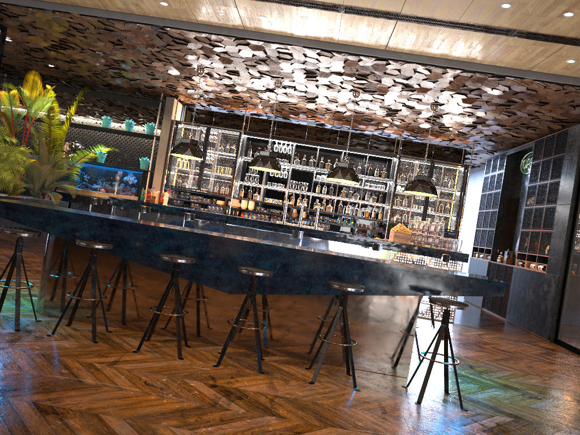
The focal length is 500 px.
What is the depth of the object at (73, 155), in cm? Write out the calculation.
Opposite edges: (65, 157), (83, 154)
Actual size ~ 41.9 cm
Size in pixels = sqrt((83 - 65)**2 + (157 - 154)**2) = 18 px
Depth = focal length * actual size / size in pixels = 500 * 41.9 / 18 = 1163.9 cm
